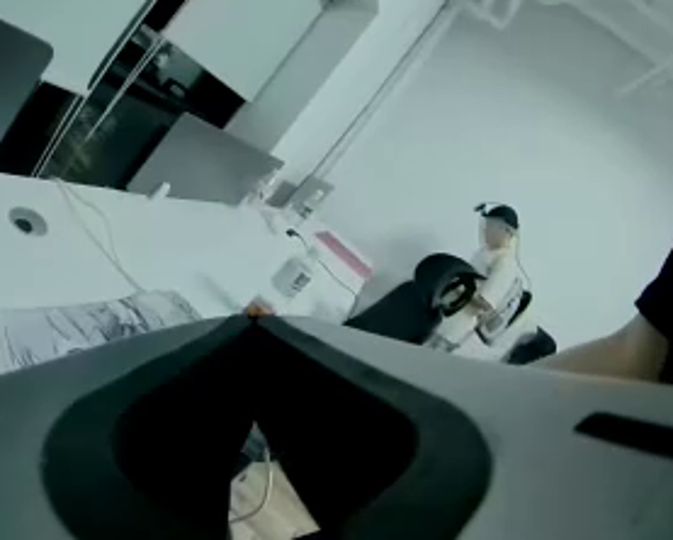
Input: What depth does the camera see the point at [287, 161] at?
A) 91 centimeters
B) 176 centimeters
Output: B)
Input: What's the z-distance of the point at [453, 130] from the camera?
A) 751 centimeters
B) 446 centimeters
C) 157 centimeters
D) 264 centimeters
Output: D)
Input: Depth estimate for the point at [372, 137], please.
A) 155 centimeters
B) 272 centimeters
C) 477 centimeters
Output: B)
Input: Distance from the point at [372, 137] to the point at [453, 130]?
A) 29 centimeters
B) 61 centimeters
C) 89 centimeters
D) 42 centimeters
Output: B)
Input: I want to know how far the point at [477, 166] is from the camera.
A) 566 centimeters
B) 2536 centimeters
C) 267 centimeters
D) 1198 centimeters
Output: C)
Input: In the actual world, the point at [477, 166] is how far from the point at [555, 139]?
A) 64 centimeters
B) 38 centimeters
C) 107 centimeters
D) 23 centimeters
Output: A)
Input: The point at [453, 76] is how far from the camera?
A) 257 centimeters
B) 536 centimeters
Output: A)
